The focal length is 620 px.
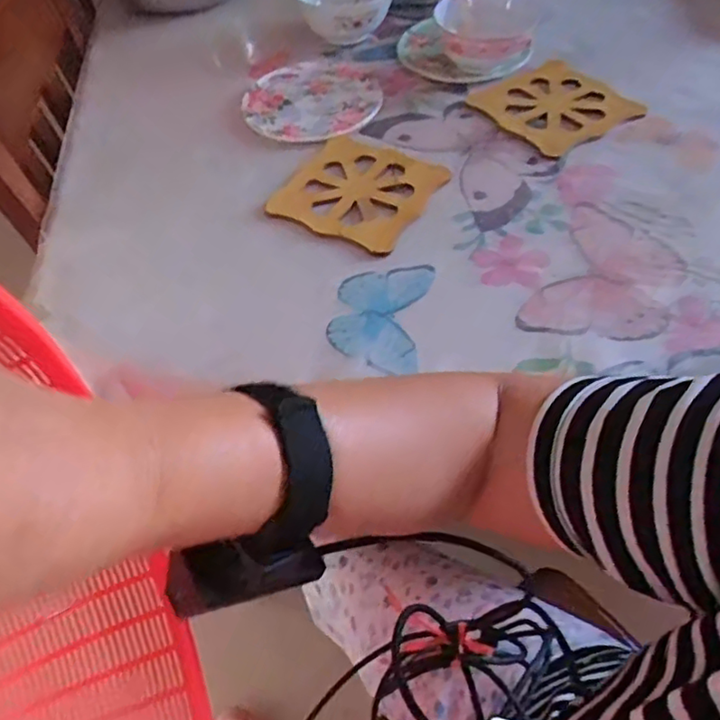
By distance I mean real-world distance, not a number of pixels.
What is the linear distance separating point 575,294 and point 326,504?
36.0 centimetres

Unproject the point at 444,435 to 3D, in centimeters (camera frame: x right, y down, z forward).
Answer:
(4.1, 3.8, 30.6)

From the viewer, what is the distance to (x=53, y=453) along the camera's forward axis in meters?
0.165

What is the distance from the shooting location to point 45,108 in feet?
2.481

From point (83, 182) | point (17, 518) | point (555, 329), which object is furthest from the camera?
point (83, 182)

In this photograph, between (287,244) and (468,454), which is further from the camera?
(287,244)

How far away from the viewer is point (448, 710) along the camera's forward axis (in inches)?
20.96

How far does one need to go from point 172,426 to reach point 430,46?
702 millimetres

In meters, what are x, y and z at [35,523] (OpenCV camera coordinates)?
(-0.082, 0.042, 0.151)

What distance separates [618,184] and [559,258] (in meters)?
0.125

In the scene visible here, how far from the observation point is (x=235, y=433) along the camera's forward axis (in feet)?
0.737

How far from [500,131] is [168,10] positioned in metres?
0.537

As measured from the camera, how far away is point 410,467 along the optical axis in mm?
288

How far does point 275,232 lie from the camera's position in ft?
1.931

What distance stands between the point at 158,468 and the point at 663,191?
0.581 meters

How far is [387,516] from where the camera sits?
0.928ft

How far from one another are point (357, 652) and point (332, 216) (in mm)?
449

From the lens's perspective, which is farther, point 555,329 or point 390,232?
point 390,232

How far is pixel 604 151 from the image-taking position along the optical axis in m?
0.662

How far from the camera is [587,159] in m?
0.652

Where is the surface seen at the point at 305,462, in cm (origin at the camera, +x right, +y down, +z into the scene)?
(-2.2, 4.1, 24.6)

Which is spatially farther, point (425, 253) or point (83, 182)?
point (83, 182)

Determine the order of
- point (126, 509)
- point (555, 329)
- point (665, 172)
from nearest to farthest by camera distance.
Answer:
point (126, 509)
point (555, 329)
point (665, 172)
